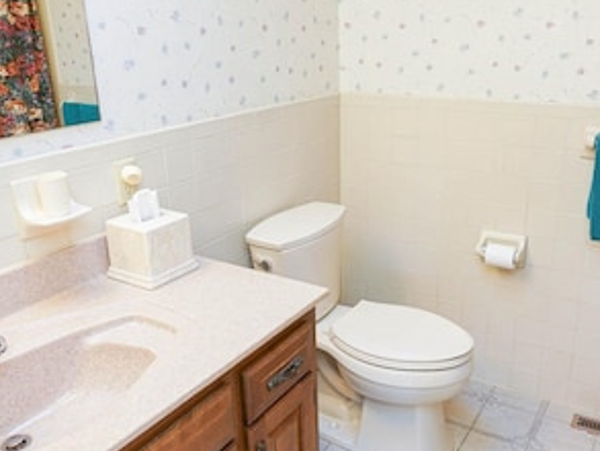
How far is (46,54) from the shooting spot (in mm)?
1354

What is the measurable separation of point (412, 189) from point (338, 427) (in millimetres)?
922

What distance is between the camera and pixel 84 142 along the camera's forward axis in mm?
1451

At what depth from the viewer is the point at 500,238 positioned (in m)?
2.09

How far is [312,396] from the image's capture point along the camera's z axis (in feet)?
4.84

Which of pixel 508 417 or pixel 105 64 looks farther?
pixel 508 417

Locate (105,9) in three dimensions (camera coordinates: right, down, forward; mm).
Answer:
(-454, -508, 1436)

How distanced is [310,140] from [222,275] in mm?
848

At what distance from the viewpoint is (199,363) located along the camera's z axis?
1125mm

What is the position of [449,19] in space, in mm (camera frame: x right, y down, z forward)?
(516, -704, 2010)

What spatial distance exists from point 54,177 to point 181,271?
0.36m

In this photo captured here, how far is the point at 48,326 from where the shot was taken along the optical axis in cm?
128

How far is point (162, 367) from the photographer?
44.1 inches

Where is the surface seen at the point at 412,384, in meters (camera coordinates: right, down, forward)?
(0.34, 0.47, 1.74)

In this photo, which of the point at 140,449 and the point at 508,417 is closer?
the point at 140,449

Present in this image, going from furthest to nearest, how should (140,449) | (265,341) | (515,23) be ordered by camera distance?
(515,23)
(265,341)
(140,449)

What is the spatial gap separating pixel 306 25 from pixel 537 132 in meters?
0.87

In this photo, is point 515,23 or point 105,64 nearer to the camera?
point 105,64

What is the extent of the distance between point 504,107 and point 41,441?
65.1 inches

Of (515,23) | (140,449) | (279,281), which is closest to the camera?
(140,449)

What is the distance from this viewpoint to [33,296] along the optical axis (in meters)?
1.37

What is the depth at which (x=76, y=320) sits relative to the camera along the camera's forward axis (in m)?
1.30

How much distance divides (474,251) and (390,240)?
348 millimetres
